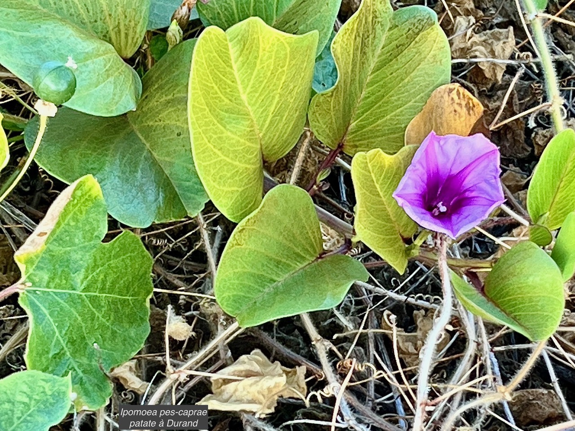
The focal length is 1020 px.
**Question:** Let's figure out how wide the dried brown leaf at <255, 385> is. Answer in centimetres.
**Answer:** Approximately 2.6 centimetres

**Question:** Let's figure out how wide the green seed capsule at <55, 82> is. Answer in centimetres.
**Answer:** Approximately 1.4 centimetres

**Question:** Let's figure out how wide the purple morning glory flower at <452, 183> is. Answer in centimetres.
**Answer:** Approximately 4.0 centimetres

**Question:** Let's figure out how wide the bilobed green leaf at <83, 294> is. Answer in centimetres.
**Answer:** Approximately 5.0 centimetres

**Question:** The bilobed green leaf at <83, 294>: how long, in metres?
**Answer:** Approximately 0.087 metres

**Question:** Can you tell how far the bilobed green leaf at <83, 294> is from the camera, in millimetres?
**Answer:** Approximately 390 millimetres

